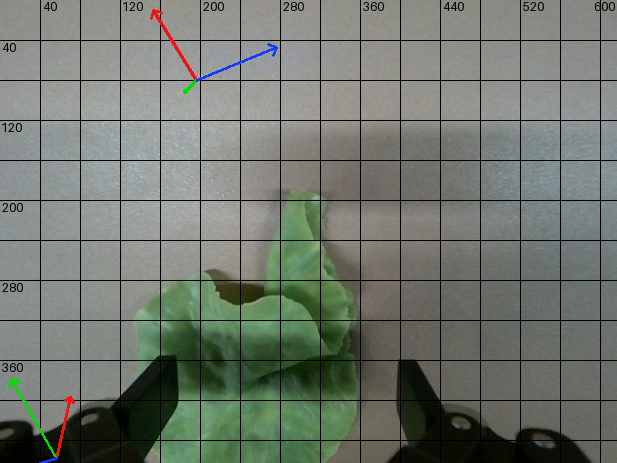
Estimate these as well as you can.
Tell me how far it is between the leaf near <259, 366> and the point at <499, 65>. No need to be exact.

0.16 metres

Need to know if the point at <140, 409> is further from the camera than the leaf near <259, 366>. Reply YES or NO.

NO

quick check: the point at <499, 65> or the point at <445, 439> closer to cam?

the point at <445, 439>

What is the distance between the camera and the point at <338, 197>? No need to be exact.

0.16 metres

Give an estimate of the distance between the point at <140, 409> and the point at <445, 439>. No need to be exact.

0.09 metres

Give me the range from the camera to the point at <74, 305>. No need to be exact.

0.17 metres

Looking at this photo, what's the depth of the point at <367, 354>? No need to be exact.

0.17 metres

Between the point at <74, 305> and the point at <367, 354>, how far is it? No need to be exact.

0.14 metres

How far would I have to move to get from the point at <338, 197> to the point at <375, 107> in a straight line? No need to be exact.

0.04 metres

